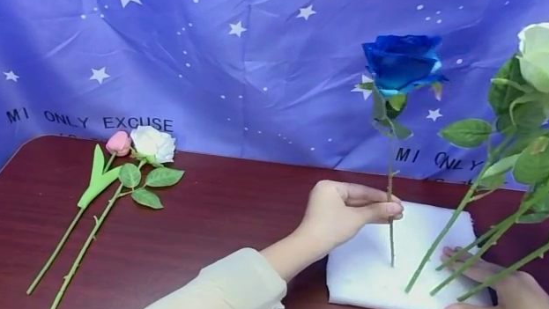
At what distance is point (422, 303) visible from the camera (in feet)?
1.643

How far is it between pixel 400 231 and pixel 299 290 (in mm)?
168

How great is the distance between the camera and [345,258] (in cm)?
52.3

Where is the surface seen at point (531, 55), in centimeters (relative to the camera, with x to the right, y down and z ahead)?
(21.0, -9.0, 36.4)

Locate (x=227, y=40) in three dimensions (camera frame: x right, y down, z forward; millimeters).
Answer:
(-59, -155, 505)

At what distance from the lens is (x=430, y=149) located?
657 mm

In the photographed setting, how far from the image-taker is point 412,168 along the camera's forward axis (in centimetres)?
67.4

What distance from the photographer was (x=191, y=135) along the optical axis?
26.56 inches

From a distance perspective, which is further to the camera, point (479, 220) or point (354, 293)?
point (479, 220)

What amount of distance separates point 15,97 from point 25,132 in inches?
3.05

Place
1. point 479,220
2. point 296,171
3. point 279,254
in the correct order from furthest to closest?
1. point 296,171
2. point 479,220
3. point 279,254

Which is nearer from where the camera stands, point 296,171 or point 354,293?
point 354,293

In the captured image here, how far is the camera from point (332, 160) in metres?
0.674

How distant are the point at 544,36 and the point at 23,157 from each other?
696 mm

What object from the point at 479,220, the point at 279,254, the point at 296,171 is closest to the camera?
the point at 279,254

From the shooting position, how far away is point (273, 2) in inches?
18.42

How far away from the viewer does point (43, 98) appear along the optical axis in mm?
611

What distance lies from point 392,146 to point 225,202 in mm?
278

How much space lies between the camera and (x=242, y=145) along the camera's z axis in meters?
0.675

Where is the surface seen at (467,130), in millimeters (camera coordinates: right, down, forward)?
(182, -25, 412)

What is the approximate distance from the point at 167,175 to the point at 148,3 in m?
0.274

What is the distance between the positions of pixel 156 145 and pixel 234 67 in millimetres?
189

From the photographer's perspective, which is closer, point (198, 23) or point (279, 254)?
point (279, 254)
